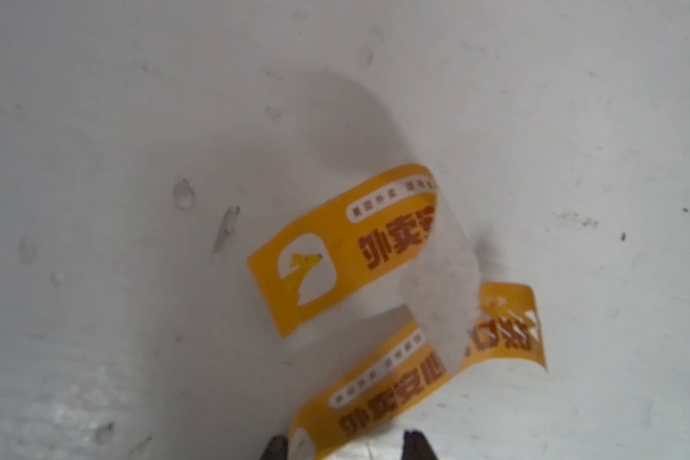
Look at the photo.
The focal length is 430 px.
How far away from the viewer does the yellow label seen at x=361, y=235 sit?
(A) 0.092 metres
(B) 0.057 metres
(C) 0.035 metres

(A)

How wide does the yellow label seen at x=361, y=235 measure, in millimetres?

20 millimetres

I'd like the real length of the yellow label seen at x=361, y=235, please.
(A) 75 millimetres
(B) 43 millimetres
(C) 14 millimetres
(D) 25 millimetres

(B)

